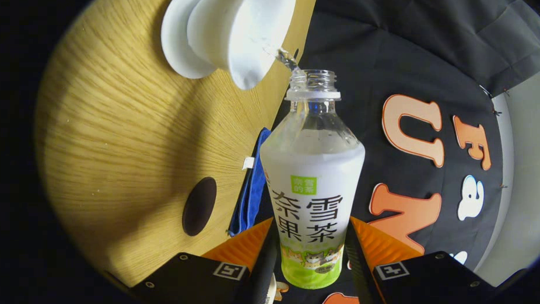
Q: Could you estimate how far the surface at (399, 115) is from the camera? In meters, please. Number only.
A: 0.569
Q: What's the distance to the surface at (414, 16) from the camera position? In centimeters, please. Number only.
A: 40.8
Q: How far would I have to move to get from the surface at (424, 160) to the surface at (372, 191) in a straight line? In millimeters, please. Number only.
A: 267
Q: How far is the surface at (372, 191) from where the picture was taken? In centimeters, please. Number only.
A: 51.5
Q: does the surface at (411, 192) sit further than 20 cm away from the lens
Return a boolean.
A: true
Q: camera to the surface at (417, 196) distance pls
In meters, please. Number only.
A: 0.485
